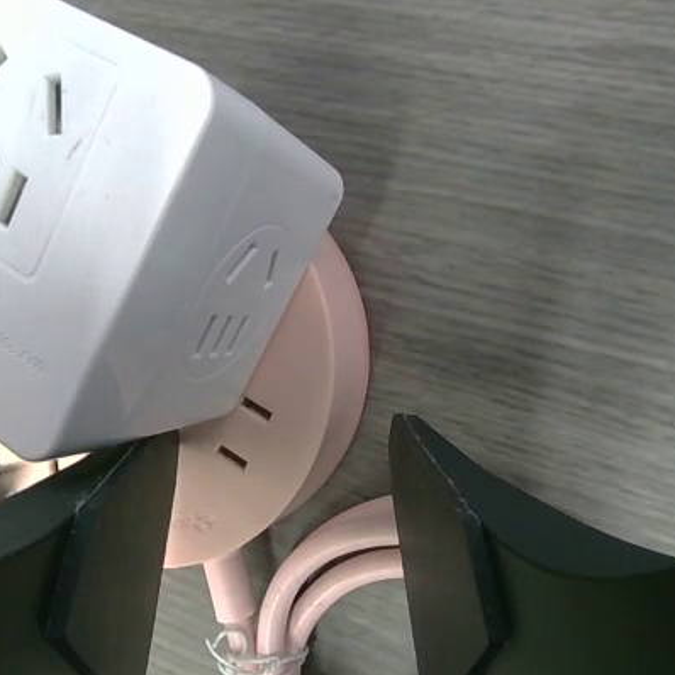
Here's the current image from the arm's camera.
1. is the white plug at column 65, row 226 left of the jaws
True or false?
true
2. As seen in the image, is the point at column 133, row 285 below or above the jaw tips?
above
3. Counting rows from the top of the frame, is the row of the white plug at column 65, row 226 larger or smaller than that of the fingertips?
smaller
